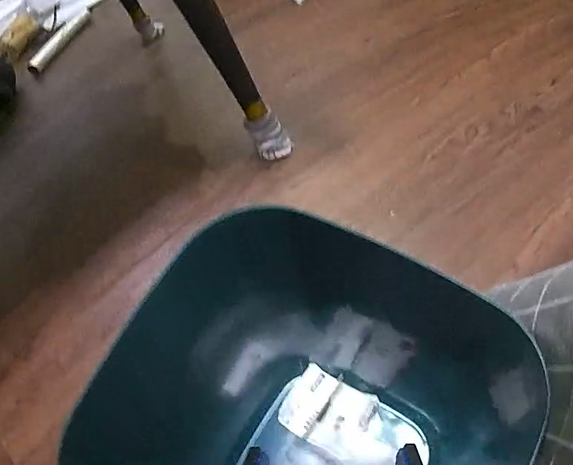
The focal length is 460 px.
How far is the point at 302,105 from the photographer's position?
2.418ft

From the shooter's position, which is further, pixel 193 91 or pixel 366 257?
pixel 193 91

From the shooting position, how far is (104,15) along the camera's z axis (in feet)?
3.660

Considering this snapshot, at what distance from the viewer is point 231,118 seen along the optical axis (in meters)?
0.745

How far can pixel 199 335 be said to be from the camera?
0.316 m

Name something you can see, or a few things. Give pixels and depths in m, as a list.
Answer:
- card (330, 407): 0.448 m
- bin (156, 373): 0.282 m

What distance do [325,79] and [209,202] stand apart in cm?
30.9

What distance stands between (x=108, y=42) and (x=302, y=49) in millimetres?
511

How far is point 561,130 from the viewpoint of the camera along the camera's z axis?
650 mm

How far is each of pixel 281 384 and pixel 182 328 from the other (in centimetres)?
21.5

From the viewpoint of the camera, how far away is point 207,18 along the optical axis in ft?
1.598

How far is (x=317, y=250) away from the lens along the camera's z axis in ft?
0.946

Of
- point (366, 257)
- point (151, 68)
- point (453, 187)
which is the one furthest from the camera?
point (151, 68)

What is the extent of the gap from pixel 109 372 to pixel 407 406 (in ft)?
1.054

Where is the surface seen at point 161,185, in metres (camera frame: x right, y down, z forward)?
(-0.193, -0.078, 0.689)

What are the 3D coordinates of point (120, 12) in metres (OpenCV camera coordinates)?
(-0.460, -0.630, 1.097)

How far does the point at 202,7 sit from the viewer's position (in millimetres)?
474

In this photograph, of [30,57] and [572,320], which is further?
[30,57]
